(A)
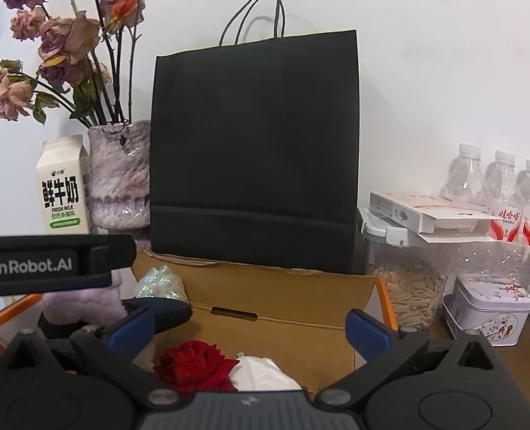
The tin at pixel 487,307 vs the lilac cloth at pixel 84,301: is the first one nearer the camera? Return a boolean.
False

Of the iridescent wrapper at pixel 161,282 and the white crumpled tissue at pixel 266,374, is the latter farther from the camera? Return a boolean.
False

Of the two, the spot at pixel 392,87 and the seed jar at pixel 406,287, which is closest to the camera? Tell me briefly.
The seed jar at pixel 406,287.

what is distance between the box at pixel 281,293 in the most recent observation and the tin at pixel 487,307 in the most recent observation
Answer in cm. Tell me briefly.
~23.8 centimeters

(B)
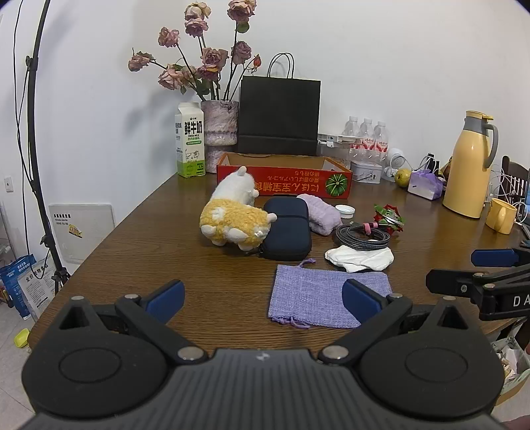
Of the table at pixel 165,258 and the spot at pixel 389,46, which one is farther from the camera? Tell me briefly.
The farther one is the spot at pixel 389,46.

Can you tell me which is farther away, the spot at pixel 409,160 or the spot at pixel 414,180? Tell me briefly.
The spot at pixel 409,160 is farther.

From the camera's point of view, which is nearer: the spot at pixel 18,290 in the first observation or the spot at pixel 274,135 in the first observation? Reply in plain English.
Should be the spot at pixel 18,290 in the first observation.

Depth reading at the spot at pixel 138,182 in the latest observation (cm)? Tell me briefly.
About 88.6 centimeters.

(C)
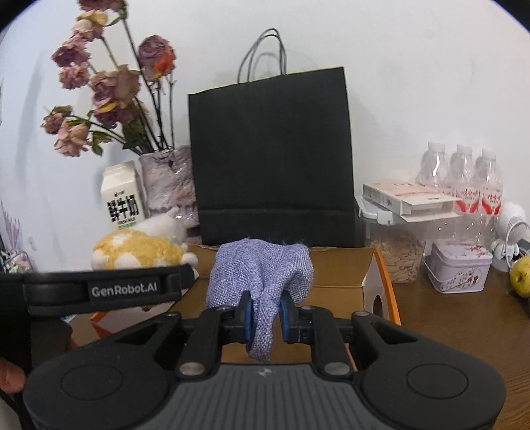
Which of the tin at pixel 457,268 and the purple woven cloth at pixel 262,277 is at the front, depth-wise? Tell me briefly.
The nearer one is the purple woven cloth.

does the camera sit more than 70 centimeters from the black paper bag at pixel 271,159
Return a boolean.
False

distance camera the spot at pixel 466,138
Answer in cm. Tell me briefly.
It's about 31.4 centimeters away.

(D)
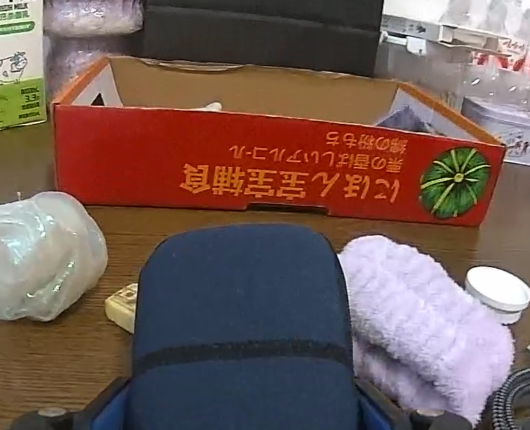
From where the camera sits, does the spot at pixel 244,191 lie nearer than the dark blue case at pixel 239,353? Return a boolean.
False

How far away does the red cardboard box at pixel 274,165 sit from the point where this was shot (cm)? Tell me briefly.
About 34.3 centimeters from the camera.

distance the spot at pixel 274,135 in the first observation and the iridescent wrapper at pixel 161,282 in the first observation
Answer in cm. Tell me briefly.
approx 20.2 centimeters

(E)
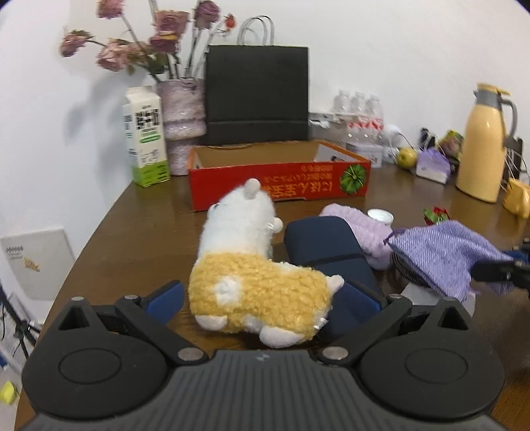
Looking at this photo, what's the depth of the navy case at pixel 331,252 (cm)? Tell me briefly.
It's roughly 21.6 centimeters from the lens.

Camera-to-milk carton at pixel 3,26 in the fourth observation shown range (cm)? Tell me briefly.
44.4 centimeters.

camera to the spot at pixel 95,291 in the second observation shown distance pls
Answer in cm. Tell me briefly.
Maybe 23.4 centimeters.

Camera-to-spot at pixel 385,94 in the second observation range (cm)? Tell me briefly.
Somewhere near 79.5 centimeters.

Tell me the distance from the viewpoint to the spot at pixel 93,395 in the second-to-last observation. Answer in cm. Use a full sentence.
The spot at pixel 93,395 in the second-to-last observation sits about 18.9 centimeters away.

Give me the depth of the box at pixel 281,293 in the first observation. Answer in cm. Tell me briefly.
Maybe 31.3 centimeters.

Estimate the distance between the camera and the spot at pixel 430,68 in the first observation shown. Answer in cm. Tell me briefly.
The depth is 32.3 centimeters.

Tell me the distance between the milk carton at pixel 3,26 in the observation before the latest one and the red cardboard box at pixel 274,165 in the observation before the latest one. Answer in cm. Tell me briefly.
roughly 32.0 centimeters

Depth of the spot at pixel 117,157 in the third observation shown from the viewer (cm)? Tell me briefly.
Looks like 54.0 centimeters.

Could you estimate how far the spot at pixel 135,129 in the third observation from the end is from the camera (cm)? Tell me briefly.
Maybe 34.8 centimeters.

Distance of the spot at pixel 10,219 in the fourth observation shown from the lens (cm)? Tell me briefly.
Roughly 20.5 centimeters.

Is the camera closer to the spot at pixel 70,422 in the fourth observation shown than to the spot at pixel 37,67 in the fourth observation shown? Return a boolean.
True

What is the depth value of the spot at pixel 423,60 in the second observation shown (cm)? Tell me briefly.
I'd say 72.3 centimeters.

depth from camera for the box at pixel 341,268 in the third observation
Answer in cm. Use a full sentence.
The box at pixel 341,268 in the third observation sits about 35.1 centimeters away.

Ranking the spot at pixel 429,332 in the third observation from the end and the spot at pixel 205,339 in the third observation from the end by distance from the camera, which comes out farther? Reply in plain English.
Looks like the spot at pixel 429,332 in the third observation from the end.

